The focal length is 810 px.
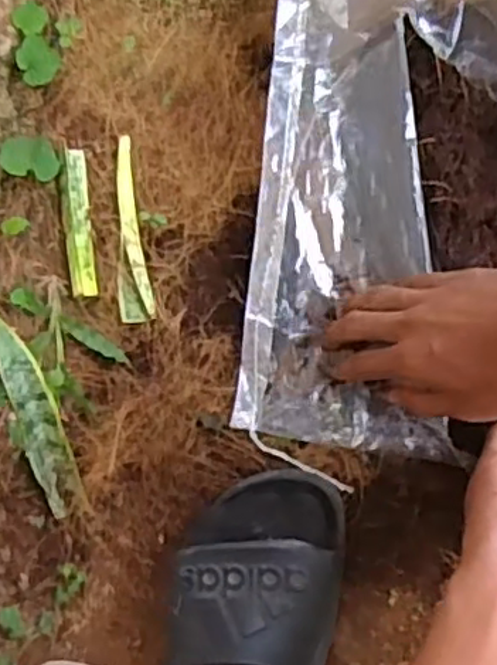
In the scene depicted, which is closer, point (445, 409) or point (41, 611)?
point (445, 409)

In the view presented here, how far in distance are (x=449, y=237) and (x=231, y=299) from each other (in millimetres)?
157

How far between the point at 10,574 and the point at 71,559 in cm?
4.8

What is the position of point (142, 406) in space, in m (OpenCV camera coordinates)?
(-0.075, 0.054, 0.574)

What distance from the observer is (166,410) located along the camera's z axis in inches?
22.54

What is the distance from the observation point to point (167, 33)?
62.5 cm

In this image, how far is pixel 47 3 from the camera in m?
0.620

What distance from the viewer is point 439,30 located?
566 mm

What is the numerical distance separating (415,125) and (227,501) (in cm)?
28.3

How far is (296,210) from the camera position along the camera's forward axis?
581mm

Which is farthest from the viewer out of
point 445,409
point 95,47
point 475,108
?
point 95,47

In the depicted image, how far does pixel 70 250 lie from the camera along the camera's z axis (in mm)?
603

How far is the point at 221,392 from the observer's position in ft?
1.904

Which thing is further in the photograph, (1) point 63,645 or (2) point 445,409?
(1) point 63,645

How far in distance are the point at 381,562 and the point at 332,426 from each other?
10.6 centimetres

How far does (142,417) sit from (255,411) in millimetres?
80

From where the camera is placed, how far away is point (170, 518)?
0.584m

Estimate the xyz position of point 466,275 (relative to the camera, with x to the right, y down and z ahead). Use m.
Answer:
(0.130, -0.032, 0.491)

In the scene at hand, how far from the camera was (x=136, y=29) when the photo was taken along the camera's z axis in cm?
62.6

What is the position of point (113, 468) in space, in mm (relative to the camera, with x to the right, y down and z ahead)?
(-96, 98, 572)

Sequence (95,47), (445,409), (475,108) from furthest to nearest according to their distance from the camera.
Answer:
(95,47), (475,108), (445,409)

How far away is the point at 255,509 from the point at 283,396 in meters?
0.085

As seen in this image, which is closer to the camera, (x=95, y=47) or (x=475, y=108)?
(x=475, y=108)
